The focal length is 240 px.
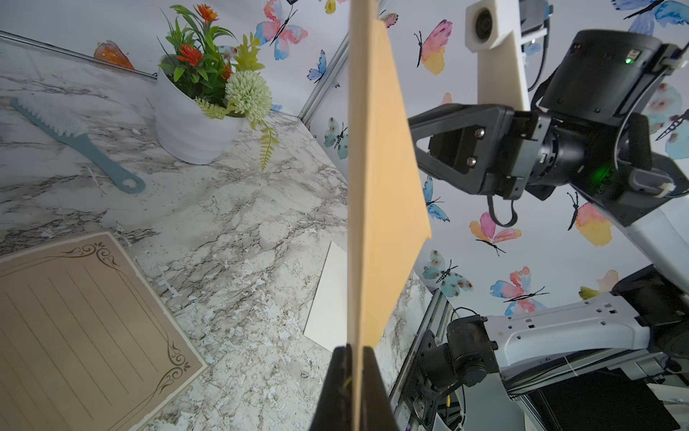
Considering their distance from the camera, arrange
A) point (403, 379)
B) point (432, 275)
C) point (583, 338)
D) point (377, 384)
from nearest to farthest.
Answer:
point (377, 384) → point (583, 338) → point (403, 379) → point (432, 275)

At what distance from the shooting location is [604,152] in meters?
0.203

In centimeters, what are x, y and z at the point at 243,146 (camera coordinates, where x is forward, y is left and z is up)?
(55.1, 23.9, 15.7)

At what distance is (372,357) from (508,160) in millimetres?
163

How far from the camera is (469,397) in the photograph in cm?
54.4

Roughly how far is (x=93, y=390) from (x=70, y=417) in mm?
18

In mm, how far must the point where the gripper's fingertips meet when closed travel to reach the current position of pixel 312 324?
323

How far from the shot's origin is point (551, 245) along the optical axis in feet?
2.024

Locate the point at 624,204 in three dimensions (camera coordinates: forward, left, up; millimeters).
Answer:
(203, -233, 12)

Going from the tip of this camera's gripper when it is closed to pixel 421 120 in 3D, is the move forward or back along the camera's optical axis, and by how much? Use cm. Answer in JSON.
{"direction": "forward", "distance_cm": 9.2}

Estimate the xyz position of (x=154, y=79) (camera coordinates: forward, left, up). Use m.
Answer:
(0.492, 0.396, 0.268)

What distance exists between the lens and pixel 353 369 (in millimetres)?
77

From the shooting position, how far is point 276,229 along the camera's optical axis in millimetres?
467

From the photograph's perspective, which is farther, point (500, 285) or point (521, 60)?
point (500, 285)

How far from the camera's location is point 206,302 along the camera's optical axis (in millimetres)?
309

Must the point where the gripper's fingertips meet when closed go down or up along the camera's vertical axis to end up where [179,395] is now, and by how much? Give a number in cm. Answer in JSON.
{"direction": "down", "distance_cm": 11.4}

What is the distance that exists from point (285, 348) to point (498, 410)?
0.588m

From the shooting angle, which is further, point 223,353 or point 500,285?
point 500,285

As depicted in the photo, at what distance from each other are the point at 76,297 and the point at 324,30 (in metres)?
0.773

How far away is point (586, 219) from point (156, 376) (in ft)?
2.765

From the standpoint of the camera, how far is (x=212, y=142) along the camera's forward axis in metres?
0.397

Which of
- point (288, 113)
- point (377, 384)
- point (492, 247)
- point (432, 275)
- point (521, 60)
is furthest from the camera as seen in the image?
point (288, 113)

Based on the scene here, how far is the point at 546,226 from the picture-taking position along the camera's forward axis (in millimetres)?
615

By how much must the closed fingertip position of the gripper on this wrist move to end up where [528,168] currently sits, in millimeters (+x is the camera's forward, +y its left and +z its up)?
(80, -131, 85)

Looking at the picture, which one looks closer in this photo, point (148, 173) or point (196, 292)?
point (196, 292)

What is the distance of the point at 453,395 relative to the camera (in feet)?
1.642

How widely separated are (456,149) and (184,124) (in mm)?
376
